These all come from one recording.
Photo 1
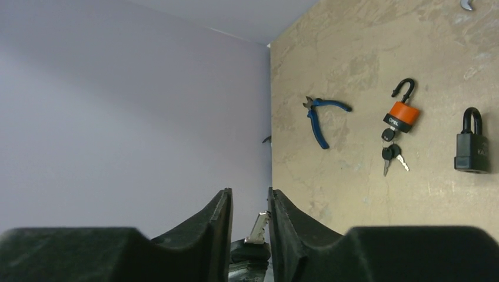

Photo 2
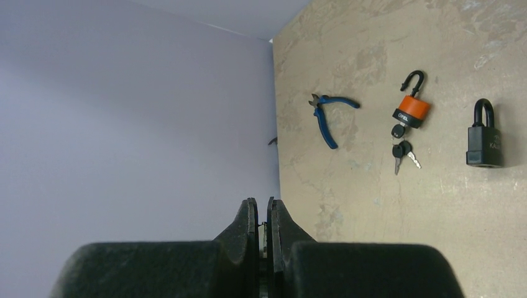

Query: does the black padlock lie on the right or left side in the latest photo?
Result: right
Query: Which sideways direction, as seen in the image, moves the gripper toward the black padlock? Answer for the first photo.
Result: right
